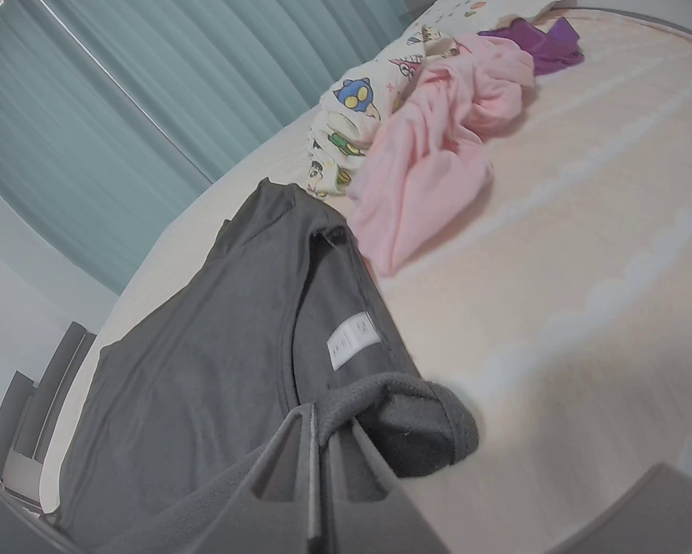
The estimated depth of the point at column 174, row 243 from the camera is 25.9 inches.
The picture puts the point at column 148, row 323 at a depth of 13.0 inches.
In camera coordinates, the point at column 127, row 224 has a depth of 56.8 inches.
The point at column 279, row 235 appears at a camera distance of 10.2 inches.
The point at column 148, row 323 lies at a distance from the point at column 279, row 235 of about 11.7 inches.
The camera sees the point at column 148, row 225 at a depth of 59.1 inches.
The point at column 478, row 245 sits 5.3 inches from the camera.
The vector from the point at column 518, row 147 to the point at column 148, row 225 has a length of 84.3 inches.
